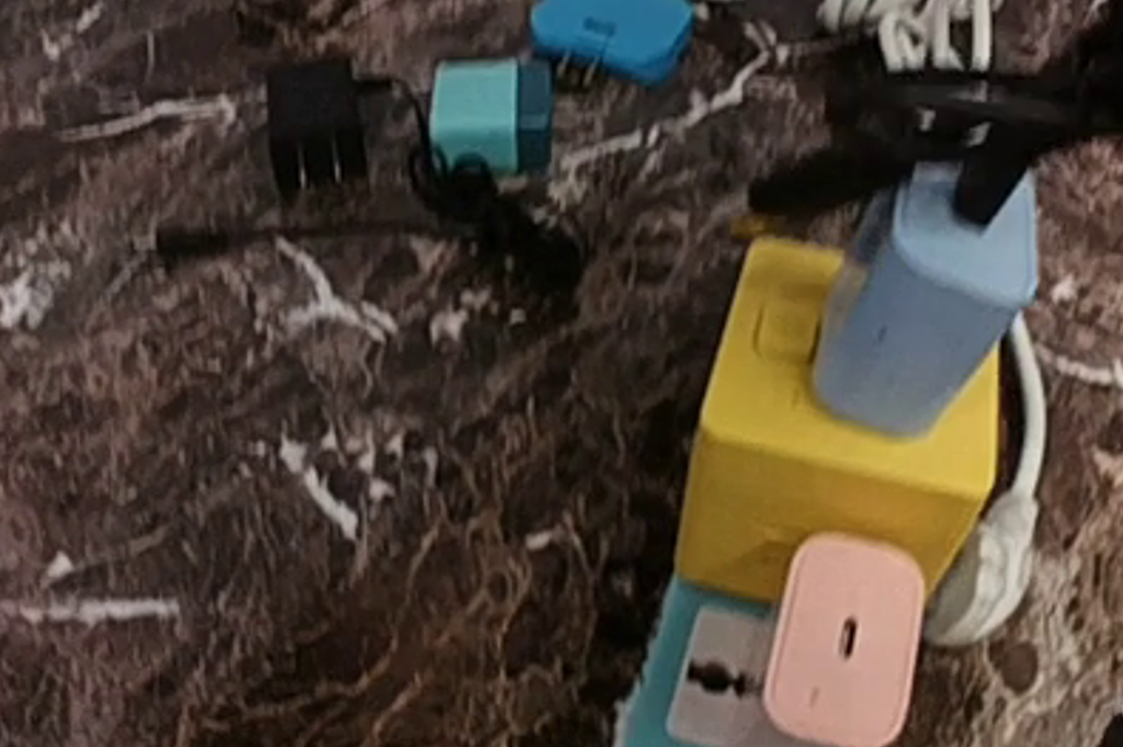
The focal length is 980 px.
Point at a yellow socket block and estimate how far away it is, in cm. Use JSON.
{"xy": [783, 475], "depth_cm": 18.7}
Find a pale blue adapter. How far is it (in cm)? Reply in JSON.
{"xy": [933, 285], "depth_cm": 15.8}
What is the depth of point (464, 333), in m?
0.308
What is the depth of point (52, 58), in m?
0.388
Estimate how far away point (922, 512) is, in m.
0.184
